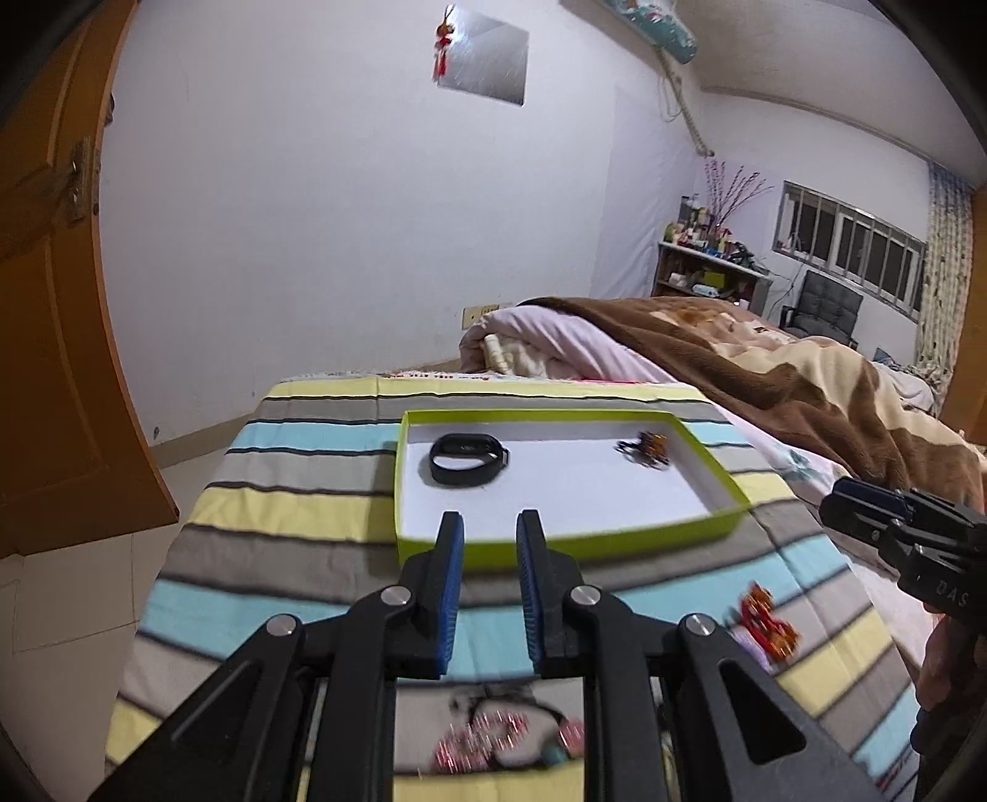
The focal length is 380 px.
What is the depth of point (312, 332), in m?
1.143
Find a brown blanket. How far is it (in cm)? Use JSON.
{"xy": [813, 393], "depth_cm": 58.1}
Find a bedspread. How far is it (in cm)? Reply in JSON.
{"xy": [293, 524], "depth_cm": 24.4}
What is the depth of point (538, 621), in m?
0.073
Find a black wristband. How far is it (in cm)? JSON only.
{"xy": [485, 446], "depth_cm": 32.6}
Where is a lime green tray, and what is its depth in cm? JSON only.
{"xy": [601, 505], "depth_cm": 29.5}
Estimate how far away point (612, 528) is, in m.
0.274
